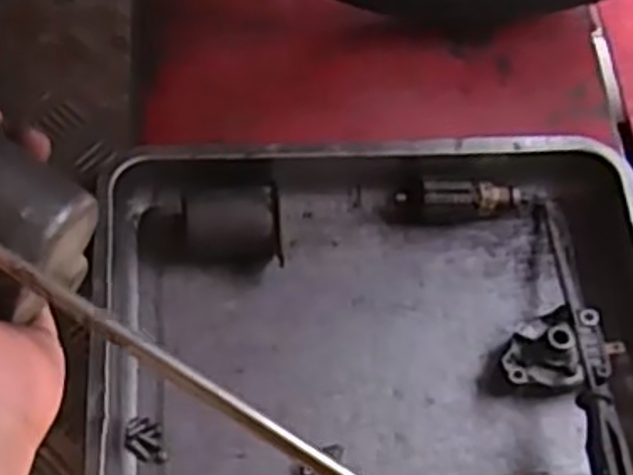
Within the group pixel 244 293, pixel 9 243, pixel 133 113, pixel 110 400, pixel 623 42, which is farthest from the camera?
pixel 623 42

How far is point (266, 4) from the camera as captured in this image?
0.824 meters

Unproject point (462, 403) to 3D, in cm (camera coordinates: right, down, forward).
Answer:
(9.9, 11.4, 66.0)

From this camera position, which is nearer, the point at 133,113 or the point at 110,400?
the point at 110,400

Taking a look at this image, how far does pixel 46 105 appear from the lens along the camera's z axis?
760mm

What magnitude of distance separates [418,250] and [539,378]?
13.2 cm

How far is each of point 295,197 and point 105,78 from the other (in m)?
0.193

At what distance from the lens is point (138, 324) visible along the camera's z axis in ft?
2.158

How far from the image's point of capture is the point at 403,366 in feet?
2.193

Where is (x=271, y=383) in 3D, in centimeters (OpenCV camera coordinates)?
(-3.1, 10.1, 65.4)

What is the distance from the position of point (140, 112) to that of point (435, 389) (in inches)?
12.66

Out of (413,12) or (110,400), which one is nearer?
(110,400)

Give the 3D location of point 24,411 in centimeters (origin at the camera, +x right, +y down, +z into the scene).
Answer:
(-7.3, 4.4, 22.7)

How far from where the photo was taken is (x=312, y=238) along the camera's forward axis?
716mm

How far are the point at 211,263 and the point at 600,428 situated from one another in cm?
28.1

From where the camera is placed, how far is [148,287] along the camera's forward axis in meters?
0.676

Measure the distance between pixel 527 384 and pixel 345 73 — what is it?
0.292 m

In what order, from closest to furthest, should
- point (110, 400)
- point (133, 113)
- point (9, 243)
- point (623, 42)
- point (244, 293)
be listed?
1. point (9, 243)
2. point (110, 400)
3. point (244, 293)
4. point (133, 113)
5. point (623, 42)

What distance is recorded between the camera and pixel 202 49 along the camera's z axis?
79.1cm

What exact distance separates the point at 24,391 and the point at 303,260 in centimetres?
48.1

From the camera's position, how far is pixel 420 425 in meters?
0.648

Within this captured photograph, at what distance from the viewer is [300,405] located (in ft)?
2.118

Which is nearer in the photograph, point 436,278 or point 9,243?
point 9,243
